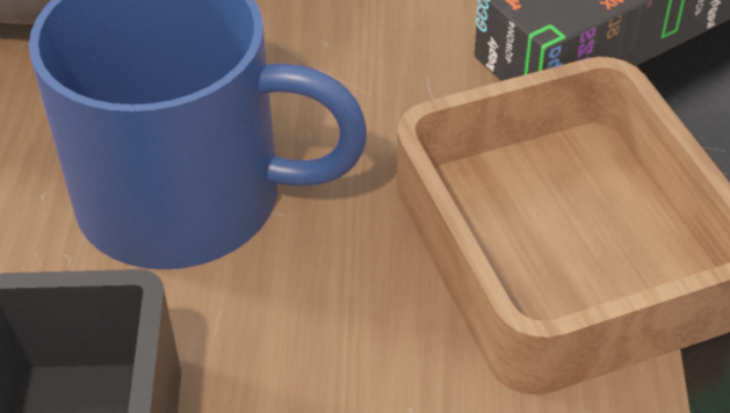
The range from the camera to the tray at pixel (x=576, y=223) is 46.6 cm.
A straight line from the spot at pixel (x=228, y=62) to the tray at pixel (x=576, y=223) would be 14.7 cm long.
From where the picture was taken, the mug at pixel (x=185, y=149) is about 41.3 cm away.
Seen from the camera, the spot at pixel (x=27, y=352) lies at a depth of 41.8 cm.
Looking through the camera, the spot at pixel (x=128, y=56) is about 47.5 cm away.
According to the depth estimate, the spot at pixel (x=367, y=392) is 42.0 cm from the camera.
